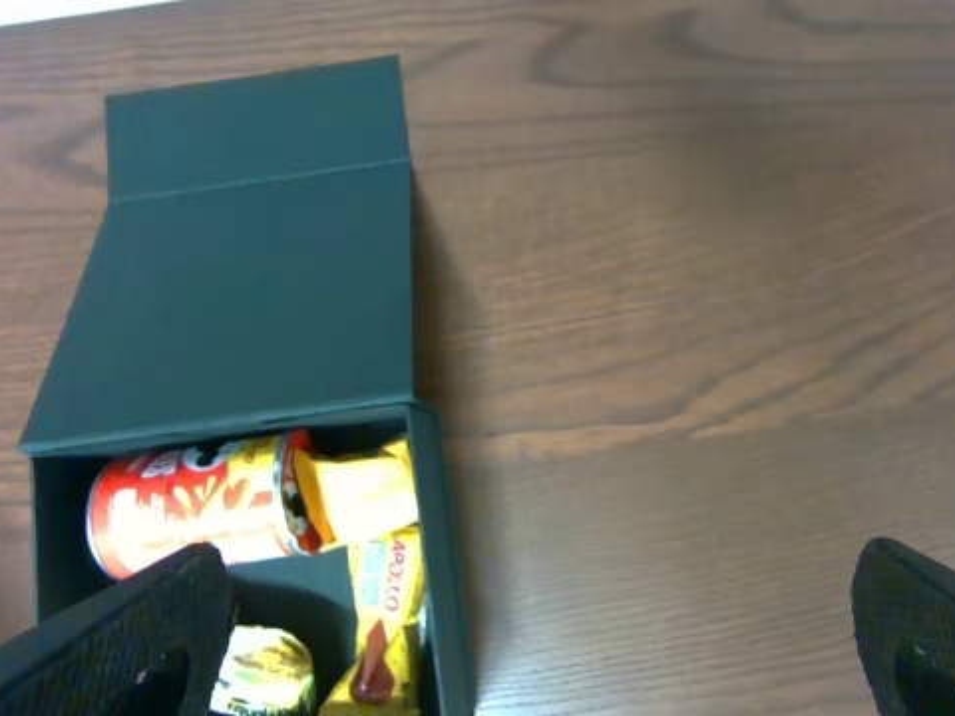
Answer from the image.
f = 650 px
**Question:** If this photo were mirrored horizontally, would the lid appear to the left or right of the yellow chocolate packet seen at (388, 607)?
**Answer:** right

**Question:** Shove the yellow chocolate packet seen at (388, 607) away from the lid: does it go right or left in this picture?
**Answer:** right

